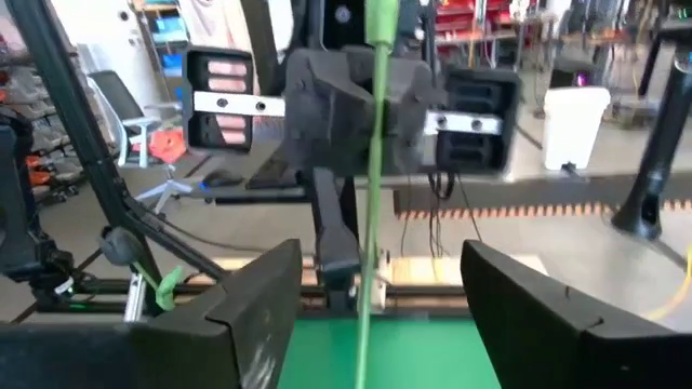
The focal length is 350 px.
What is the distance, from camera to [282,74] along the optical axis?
191mm

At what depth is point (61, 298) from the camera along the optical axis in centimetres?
72.2

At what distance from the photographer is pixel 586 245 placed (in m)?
2.191

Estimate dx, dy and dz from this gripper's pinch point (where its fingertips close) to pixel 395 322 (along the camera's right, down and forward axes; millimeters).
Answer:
(71, 213, 533)

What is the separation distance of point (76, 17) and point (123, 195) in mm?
4088

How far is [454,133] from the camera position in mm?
196

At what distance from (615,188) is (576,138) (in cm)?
55.8

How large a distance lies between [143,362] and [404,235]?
2260 millimetres

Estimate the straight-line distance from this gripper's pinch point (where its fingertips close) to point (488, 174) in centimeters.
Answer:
11.9

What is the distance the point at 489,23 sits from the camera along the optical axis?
16.355 ft

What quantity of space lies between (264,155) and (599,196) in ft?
8.874

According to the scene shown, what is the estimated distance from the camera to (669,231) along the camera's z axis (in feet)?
7.350

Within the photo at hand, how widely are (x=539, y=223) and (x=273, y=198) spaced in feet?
6.959

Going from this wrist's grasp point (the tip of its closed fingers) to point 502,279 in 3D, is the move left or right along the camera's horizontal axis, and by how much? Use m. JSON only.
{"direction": "right", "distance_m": 0.025}

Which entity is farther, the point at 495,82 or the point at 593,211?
the point at 593,211

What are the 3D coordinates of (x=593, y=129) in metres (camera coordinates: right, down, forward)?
(2.123, -0.596, 3.029)

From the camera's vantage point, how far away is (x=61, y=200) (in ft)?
11.069

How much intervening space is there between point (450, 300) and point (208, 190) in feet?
2.520

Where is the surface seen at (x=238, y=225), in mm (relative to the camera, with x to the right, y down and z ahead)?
(-888, 223, 2752)

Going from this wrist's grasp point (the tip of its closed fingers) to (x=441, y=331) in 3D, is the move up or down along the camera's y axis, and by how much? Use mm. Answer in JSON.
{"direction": "down", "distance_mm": 219}

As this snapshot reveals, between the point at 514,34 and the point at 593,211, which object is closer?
the point at 593,211

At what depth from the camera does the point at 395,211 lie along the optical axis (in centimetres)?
256.0

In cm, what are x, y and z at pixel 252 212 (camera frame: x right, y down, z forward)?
(-82.5, 12.8, 292.3)

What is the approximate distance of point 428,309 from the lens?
645mm

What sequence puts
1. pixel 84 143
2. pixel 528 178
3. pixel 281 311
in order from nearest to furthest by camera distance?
pixel 281 311
pixel 84 143
pixel 528 178

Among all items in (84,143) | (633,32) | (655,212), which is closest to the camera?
(84,143)

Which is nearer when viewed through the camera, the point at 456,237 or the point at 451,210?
the point at 456,237
